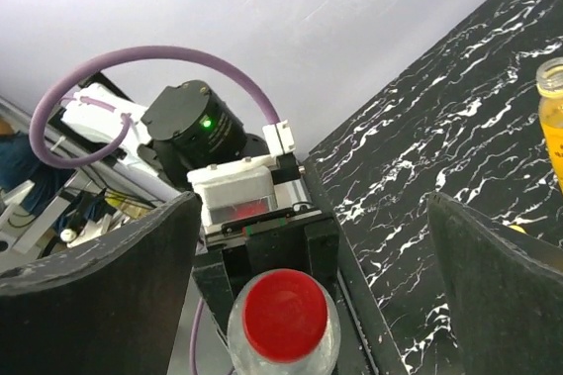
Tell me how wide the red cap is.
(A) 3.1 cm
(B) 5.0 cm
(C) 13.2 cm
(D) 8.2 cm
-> A
